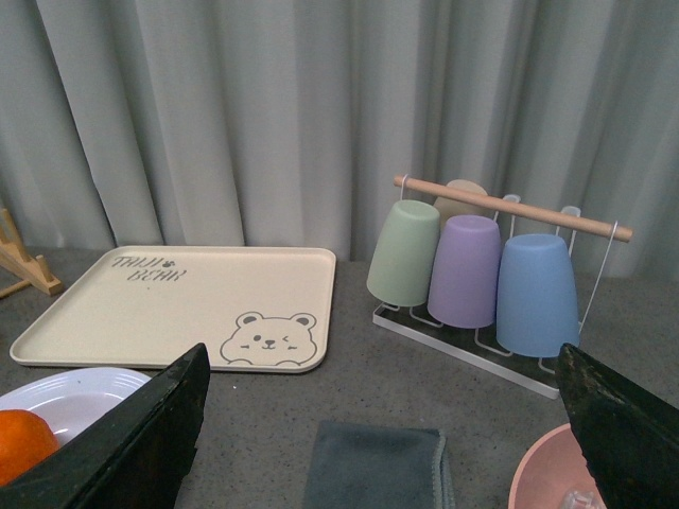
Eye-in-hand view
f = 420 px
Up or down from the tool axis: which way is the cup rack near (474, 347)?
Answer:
Down
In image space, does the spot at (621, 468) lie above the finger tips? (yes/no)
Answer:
No
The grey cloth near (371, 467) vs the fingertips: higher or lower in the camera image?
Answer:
Lower
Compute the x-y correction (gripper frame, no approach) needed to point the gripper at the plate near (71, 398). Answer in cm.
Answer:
Left 27.6cm, down 25.9cm
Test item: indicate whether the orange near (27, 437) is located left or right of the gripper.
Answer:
Left
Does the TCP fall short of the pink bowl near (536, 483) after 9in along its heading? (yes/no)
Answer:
No
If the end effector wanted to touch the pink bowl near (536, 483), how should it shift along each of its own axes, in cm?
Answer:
Right 12.5cm, down 20.4cm, forward 9.5cm
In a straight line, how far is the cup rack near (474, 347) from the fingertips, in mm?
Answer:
427mm
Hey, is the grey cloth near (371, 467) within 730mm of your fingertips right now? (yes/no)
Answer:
Yes
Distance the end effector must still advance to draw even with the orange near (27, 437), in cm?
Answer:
14.3cm
